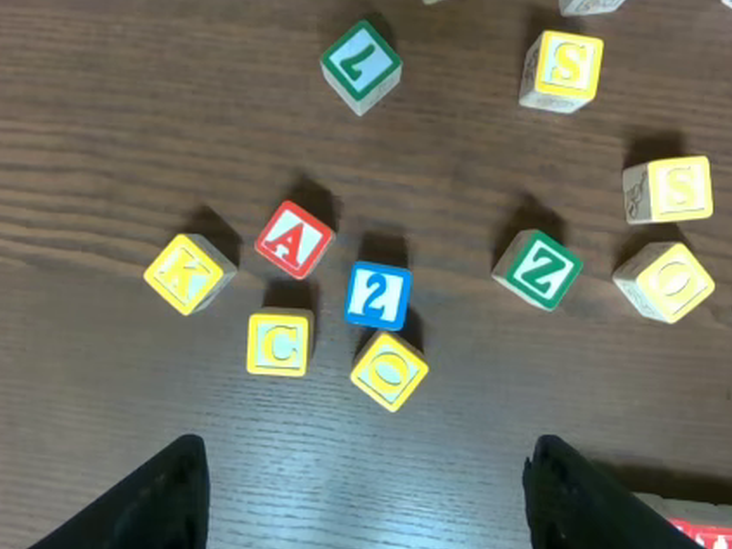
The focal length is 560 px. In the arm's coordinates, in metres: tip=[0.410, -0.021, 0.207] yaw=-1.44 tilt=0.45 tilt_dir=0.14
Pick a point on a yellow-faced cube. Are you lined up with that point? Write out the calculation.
Yellow-faced cube: pixel (390, 369)
Spot straight below the gripper: (360, 327)
Offset right in the picture ≈ 0.015 m
Offset up in the picture ≈ -0.017 m
Picture right, in the arm's axes = (cos(yaw), sin(yaw)) = (cos(-1.44), sin(-1.44)) = (0.130, -0.991)
Picture up, in the arm's axes = (-sin(yaw), cos(yaw)) = (0.991, 0.130)
Move = offset right × picture right + offset up × picture up = 0.015 × (0.130, -0.991) + (-0.017) × (0.991, 0.130) = (-0.015, -0.017) m
Goal = tip + move = (0.410, -0.021) + (-0.015, -0.017) = (0.395, -0.038) m
Distance to move = √((-0.015)² + (-0.017)²) = 0.023 m
Lined up (within 0.02 m)? 0.023 ≥ 0.02, so no
